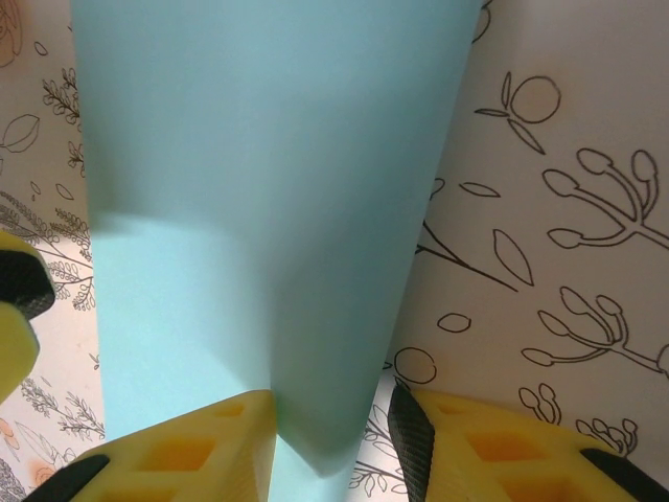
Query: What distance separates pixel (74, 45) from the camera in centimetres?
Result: About 9.6 cm.
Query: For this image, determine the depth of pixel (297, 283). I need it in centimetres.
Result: About 8.7 cm.
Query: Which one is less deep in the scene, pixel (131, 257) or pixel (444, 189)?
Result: Pixel (444, 189).
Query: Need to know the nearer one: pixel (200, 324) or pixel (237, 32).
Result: Pixel (237, 32).
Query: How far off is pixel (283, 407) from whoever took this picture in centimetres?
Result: About 10.1 cm.
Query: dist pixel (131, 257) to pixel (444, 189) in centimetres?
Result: About 8.5 cm.
